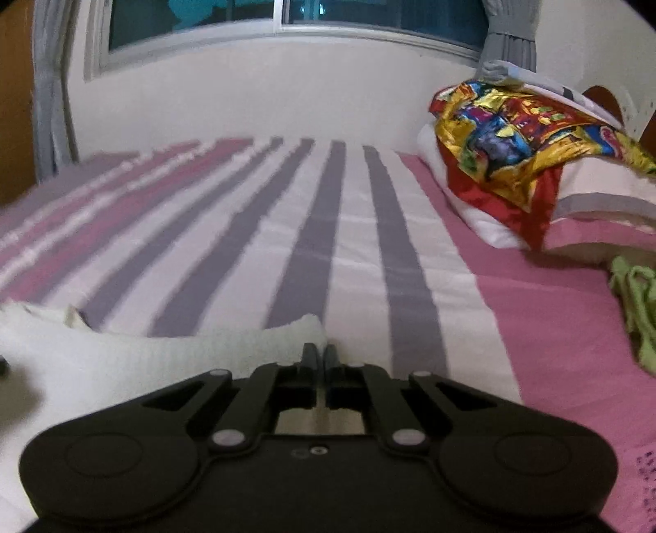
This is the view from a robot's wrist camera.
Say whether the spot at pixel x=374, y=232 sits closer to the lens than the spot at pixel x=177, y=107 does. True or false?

true

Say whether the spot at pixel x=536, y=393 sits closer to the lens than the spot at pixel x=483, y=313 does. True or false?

true

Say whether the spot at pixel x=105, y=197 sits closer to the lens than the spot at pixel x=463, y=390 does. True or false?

false

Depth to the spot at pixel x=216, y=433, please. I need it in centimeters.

5.7

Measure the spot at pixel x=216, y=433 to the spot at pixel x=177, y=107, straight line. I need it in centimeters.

121.2

